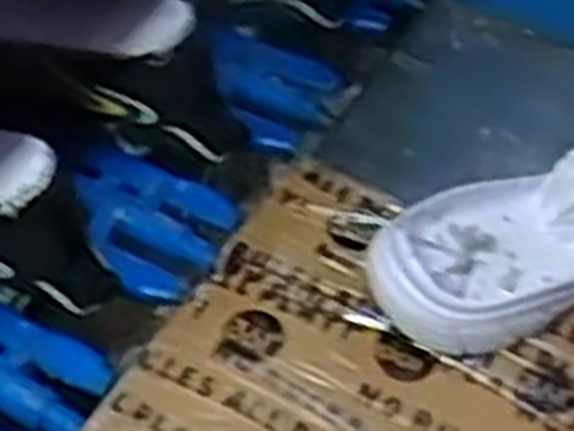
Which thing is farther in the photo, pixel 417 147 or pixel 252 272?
pixel 417 147

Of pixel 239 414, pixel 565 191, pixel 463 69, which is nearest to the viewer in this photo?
pixel 239 414

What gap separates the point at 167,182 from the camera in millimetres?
800

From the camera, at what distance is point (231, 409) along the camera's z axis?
25.83 inches

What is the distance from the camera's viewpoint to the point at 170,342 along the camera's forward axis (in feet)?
2.240

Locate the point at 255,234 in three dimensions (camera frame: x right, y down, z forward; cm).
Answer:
(-1.9, 1.1, 73.4)

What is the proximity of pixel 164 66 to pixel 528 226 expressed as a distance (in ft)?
0.760

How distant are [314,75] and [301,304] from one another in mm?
223

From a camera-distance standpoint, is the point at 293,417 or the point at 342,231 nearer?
the point at 293,417

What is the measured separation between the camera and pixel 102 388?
0.712m

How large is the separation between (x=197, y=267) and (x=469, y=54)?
239mm

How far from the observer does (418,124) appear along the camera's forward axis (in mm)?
801

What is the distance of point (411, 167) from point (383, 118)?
0.156 feet

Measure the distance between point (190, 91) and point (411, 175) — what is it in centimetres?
14.8

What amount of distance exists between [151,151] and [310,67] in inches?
5.44

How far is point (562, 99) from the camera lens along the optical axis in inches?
32.46

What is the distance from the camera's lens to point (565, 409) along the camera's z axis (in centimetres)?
67.7

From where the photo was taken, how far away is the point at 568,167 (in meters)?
0.725

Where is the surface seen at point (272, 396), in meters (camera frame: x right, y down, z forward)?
(-0.008, 0.096, 0.663)

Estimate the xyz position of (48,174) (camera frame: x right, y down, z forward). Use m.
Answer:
(-0.128, -0.022, 0.658)

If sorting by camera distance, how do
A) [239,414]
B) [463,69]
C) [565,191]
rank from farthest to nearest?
1. [463,69]
2. [565,191]
3. [239,414]

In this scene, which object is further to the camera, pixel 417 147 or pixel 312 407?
pixel 417 147

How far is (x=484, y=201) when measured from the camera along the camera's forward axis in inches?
28.26
